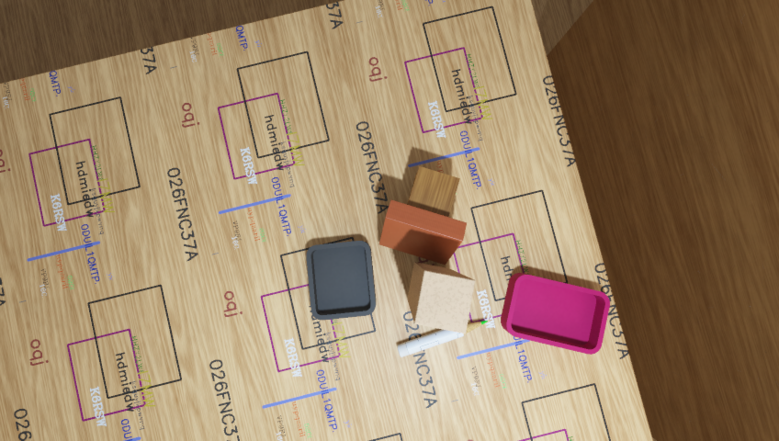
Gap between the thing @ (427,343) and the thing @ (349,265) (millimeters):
62 millimeters
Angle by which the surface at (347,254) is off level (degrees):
0°
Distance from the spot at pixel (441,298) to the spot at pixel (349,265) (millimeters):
209 millimeters
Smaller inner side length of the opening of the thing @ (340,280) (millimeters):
81 millimeters
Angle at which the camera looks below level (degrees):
87°
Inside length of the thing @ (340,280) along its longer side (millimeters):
96 millimeters
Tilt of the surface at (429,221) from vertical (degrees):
67°
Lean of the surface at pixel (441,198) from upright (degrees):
90°
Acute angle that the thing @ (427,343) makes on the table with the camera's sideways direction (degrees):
19°
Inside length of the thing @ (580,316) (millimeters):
125 millimeters
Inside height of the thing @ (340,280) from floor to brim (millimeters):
16 millimeters
